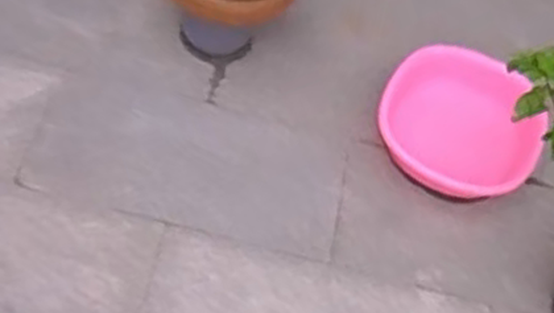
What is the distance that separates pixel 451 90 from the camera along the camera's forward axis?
1.71 m

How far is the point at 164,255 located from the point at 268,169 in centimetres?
27.8

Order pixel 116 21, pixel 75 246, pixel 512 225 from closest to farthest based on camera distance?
1. pixel 75 246
2. pixel 512 225
3. pixel 116 21

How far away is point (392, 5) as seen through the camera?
1.91m

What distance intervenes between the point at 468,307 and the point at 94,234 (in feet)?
2.24

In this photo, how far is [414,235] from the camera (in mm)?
1615

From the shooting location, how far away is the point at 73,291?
1423 millimetres

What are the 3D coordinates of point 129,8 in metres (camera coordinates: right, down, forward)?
(-0.322, -0.324, 1.837)

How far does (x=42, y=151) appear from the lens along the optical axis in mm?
1599

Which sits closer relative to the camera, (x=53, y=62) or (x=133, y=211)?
(x=133, y=211)

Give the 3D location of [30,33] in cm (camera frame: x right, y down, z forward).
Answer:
(-51.9, -25.9, 175.7)

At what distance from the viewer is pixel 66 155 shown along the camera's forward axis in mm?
1603

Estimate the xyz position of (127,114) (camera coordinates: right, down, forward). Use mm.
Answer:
(-298, -84, 1681)

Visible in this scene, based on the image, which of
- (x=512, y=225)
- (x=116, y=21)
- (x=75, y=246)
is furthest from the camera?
(x=116, y=21)

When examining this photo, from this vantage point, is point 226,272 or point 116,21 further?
point 116,21

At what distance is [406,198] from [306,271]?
0.27m

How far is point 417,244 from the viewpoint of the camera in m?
1.60

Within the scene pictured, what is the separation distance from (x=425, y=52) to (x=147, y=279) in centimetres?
73.4

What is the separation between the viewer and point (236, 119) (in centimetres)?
170.8

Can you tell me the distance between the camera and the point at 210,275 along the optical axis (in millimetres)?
1501

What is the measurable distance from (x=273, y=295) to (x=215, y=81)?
48.4 cm

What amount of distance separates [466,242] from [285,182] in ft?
1.15

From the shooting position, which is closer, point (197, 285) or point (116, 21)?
point (197, 285)
